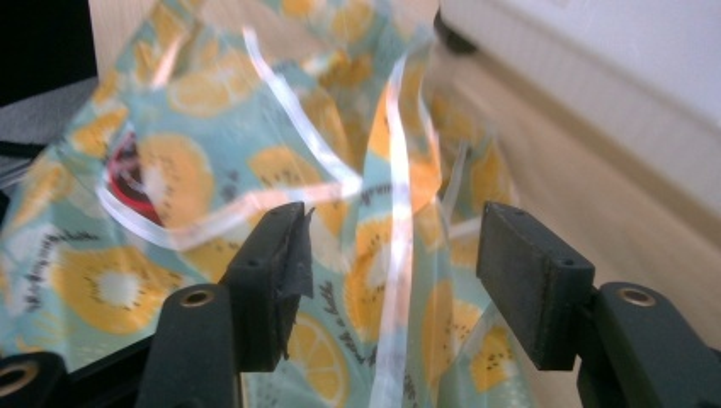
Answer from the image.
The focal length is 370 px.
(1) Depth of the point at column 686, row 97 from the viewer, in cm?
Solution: Depth: 13.9cm.
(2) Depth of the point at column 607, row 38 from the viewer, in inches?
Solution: Looks like 8.7in.
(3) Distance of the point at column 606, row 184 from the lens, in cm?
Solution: Roughly 20.7cm.
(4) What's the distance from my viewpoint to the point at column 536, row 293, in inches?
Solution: It's roughly 3.0in from the lens.
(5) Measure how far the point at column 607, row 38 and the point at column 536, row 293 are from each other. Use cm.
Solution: ~21.7cm
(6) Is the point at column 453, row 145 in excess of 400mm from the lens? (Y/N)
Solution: N
